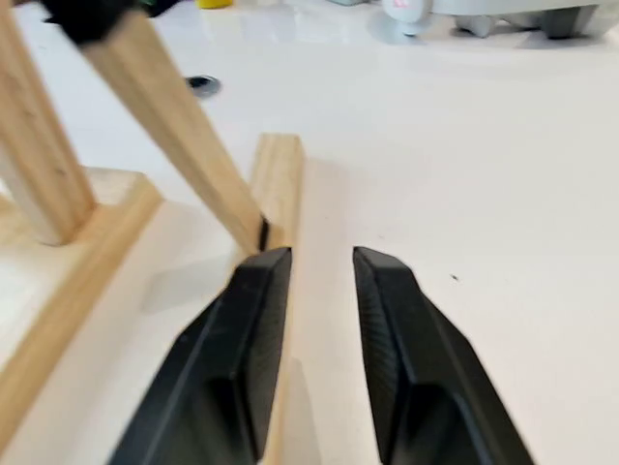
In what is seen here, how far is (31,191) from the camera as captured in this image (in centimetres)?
14.1

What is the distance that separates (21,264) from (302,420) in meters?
0.174

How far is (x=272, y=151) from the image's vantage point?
0.219 meters

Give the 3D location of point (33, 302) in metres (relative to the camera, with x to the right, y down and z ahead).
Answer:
(-0.143, 0.029, 0.149)

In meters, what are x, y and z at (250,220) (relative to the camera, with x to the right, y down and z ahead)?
(-0.033, -0.014, 0.152)

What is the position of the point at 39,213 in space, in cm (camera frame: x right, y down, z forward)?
(-14.1, -1.7, 15.0)

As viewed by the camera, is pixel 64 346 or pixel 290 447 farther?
pixel 64 346

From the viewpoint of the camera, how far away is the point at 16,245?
0.560 feet

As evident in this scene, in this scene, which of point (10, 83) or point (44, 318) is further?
point (44, 318)

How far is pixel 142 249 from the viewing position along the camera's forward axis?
19.9 centimetres

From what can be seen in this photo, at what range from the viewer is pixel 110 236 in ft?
0.586

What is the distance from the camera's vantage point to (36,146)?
135mm

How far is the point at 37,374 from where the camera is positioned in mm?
145

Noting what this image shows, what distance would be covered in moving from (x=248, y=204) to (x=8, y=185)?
0.112 meters

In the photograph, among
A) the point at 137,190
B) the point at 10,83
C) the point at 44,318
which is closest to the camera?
the point at 10,83

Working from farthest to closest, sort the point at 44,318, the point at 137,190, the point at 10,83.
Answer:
the point at 137,190, the point at 44,318, the point at 10,83

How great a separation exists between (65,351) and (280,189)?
152 millimetres

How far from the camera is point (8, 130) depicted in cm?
12.2

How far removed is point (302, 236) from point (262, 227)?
37 mm

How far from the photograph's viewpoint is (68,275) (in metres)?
0.158

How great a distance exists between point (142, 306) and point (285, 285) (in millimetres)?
129

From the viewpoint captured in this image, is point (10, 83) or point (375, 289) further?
point (10, 83)

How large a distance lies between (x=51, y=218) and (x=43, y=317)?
0.051m
